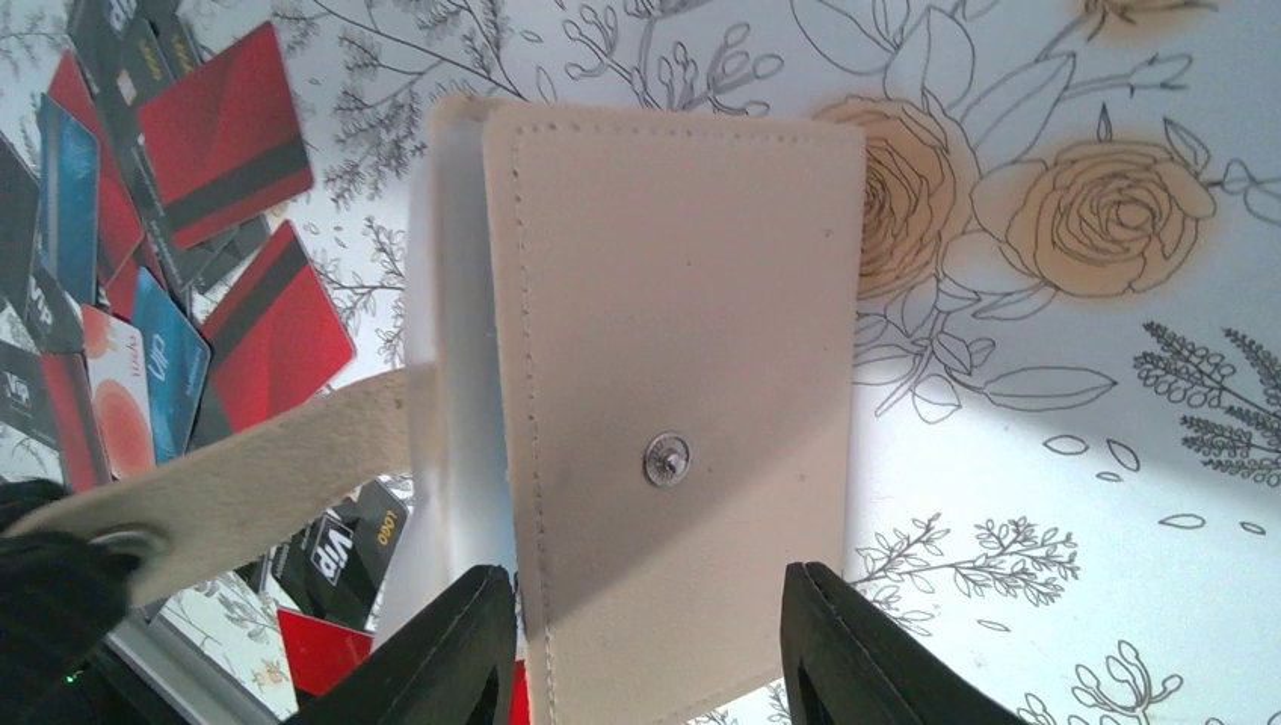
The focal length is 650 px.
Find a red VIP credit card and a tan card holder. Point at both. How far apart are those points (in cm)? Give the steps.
Red VIP credit card: pixel (224, 144), depth ≈ 22.4 cm
Tan card holder: pixel (624, 404), depth ≈ 9.7 cm
Difference across the image ≈ 16.6 cm
Depth difference = 22.4 − 9.7 = 12.7 cm
Distance = √(difference across the image² + depth difference²) = √(16.6² + 12.7²) = 20.9 cm
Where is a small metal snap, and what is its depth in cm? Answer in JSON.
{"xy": [669, 446], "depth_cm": 10.3}
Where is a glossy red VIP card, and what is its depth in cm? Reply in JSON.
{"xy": [68, 91], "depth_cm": 27.2}
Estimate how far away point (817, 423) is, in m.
0.12
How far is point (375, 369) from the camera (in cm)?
20.9
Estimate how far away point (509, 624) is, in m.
0.09
